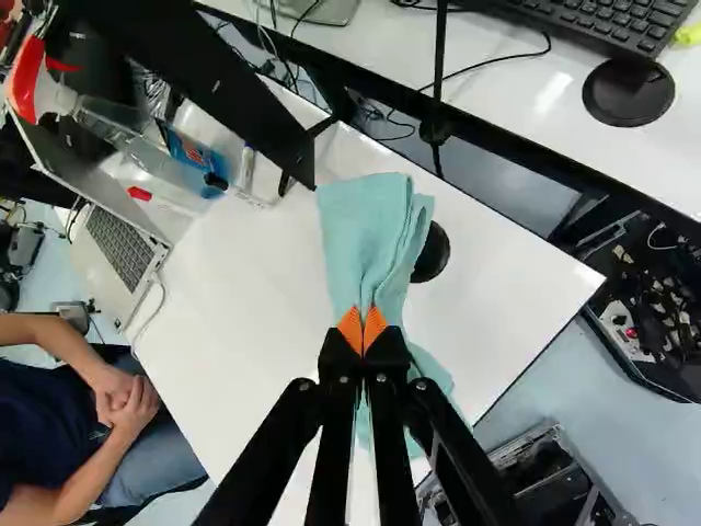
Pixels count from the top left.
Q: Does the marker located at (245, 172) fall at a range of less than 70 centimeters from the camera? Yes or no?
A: yes
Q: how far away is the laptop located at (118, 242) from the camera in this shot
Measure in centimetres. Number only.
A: 57.4
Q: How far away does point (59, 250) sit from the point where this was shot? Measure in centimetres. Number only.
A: 222.9
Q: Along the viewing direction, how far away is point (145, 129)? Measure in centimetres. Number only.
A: 38.0
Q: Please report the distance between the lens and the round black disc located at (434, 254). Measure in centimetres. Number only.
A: 34.5
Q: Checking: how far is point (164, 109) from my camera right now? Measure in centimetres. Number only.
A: 55.9
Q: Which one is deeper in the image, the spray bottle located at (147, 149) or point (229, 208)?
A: point (229, 208)
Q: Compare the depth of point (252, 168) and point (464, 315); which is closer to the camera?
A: point (464, 315)
